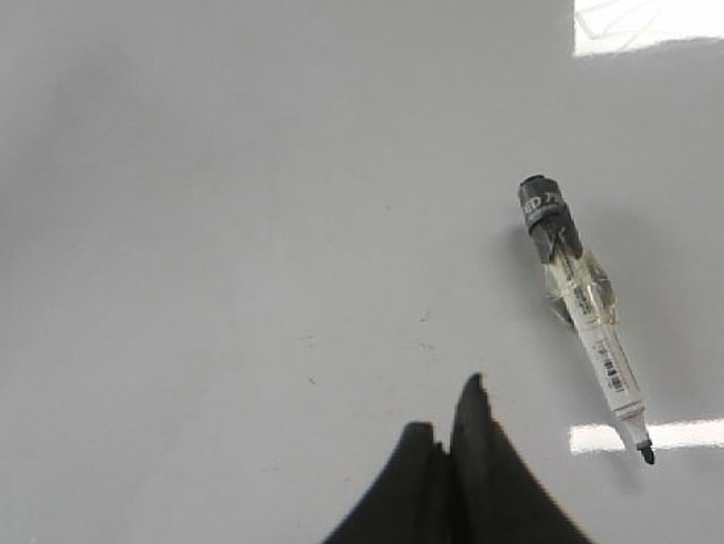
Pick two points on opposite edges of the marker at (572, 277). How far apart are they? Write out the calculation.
True span ≈ 12.0 cm
Endpoints: (524, 180), (645, 423)
Apparent span = √((645 − 524)² + (423 − 180)²) = 271 px
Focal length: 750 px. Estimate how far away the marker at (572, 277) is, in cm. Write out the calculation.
Distance from the camera = focal length × true span ÷ apparent span = 750 × 12.0 ÷ 271 = 33.2 cm
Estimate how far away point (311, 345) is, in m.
0.361
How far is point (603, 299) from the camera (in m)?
0.335
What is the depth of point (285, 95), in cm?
39.7
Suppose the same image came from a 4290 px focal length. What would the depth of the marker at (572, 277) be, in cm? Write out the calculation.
Distance from the camera = focal length × true span ÷ apparent span = 4290 × 12.0 ÷ 271 = 190.0 cm
